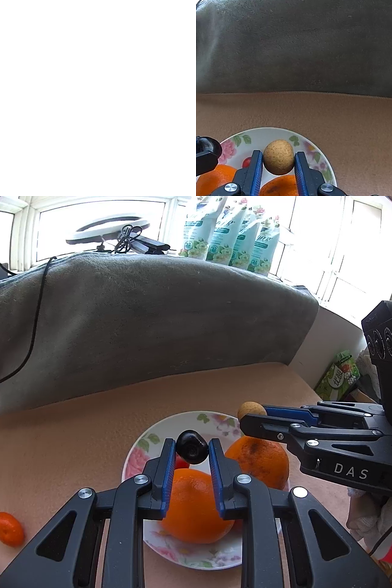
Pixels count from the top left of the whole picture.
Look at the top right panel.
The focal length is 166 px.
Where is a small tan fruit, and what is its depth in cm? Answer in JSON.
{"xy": [278, 157], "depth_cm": 11.3}
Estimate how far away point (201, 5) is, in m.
0.207
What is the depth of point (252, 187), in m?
0.082
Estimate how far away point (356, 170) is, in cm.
17.8
